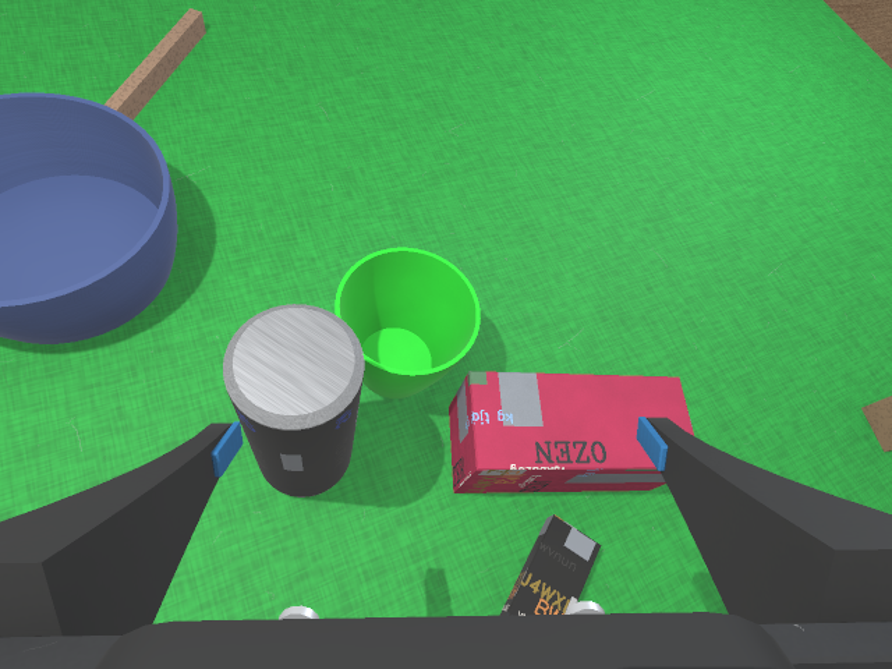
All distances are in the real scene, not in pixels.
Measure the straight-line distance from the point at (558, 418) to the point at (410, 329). Approximately 0.12 m.
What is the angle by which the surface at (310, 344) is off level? Approximately 0 deg.
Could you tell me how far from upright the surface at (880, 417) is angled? Approximately 0 deg.
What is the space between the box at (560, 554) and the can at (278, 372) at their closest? Approximately 0.12 m.
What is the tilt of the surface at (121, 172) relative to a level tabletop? Approximately 75 deg.
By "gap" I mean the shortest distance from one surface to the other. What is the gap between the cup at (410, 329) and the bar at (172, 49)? Approximately 0.22 m.
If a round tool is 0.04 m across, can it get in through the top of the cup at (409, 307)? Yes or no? Yes.
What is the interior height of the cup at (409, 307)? Approximately 0.07 m.
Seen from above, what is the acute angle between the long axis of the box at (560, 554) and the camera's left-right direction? Approximately 59 deg.
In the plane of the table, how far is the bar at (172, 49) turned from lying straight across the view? Approximately 74 deg.
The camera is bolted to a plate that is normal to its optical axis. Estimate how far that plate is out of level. Approximately 29 deg.
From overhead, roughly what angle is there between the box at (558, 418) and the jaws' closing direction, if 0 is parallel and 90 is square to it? Approximately 2 deg.
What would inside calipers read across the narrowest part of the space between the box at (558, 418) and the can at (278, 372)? Approximately 0.06 m.
